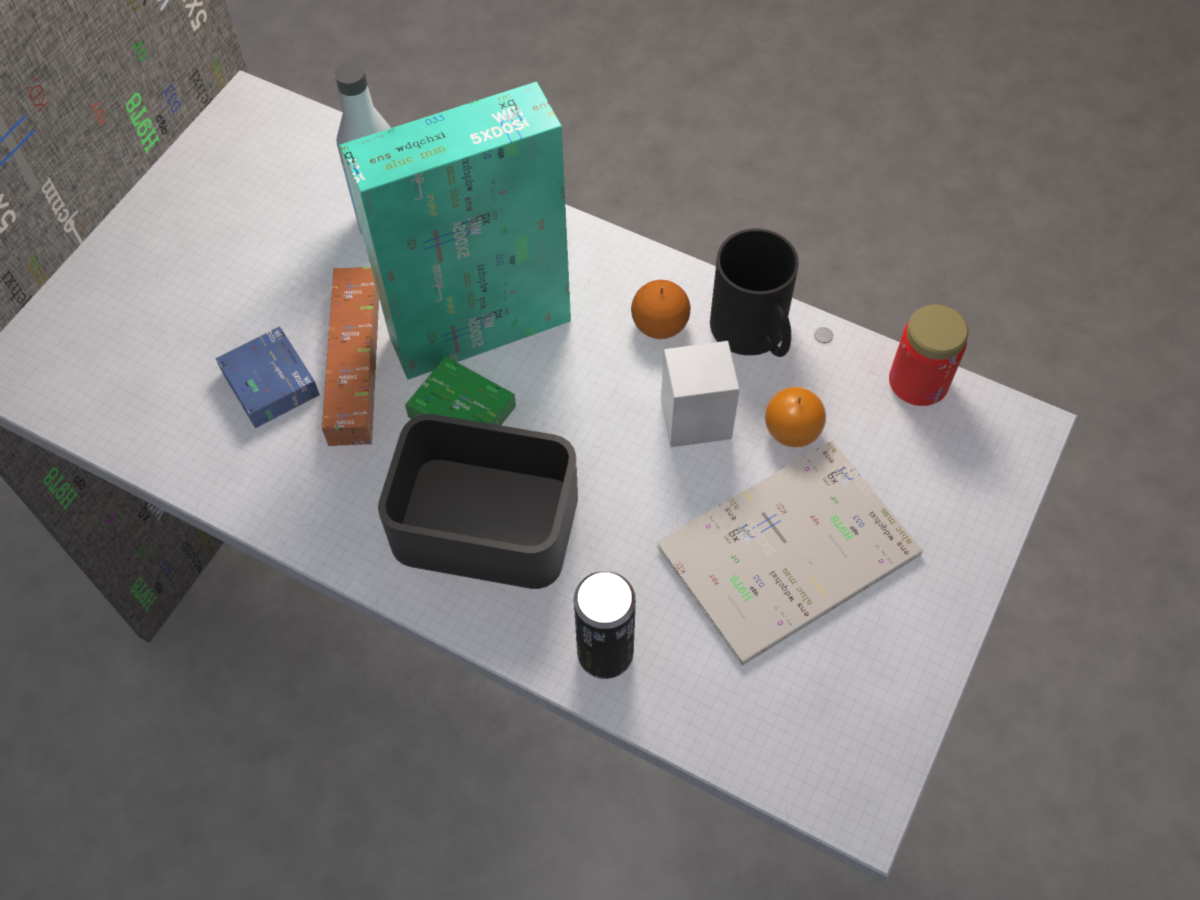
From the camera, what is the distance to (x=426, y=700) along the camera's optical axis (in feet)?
6.386

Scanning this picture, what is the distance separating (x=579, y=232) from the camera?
1477 mm

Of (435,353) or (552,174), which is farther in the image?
(435,353)

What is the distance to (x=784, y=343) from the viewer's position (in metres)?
1.320

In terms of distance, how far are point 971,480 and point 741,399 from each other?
24.6 cm

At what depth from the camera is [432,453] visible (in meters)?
1.318

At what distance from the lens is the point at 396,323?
1.292 metres

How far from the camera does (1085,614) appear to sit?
6.579 feet

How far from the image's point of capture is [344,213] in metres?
1.493

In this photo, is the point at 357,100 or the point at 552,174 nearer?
the point at 552,174

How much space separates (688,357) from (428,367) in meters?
0.286

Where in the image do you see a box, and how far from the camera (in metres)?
(461, 395), 1.340 metres

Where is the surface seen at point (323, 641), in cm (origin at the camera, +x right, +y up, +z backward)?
(-42.2, -29.2, -199.4)

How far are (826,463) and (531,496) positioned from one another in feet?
0.979

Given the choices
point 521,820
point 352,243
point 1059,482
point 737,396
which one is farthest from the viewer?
point 1059,482

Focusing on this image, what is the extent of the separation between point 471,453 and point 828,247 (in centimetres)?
123.9

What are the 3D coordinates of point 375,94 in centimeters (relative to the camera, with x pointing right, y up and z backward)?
(-43.8, 69.4, -255.2)

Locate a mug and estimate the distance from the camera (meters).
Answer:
[754, 310], 1.322 meters

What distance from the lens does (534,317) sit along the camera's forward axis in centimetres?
138.2
